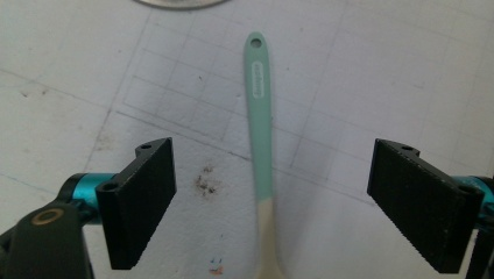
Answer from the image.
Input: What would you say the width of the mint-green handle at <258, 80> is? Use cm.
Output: 1.4
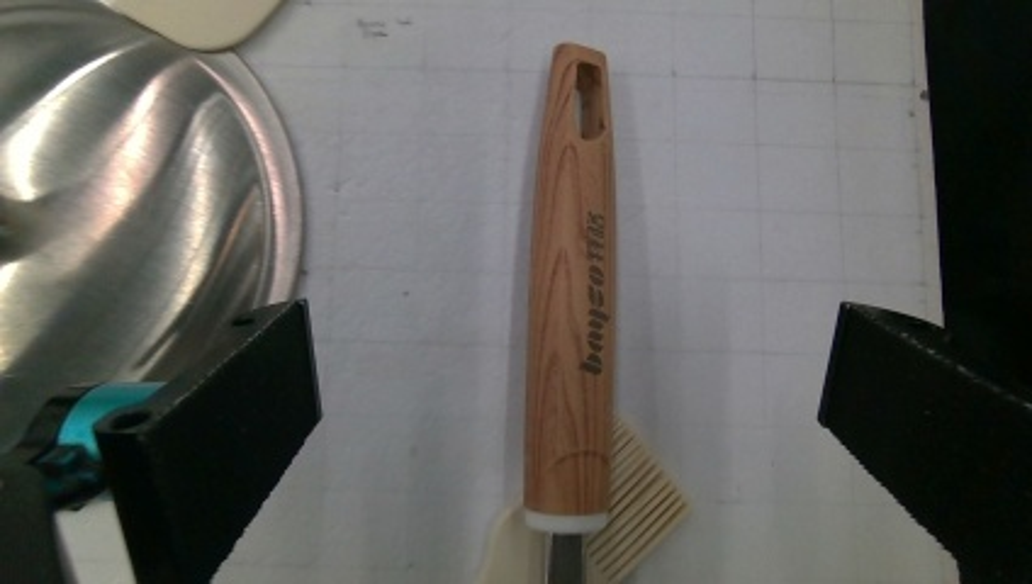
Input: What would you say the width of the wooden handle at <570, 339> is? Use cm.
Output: 2.0
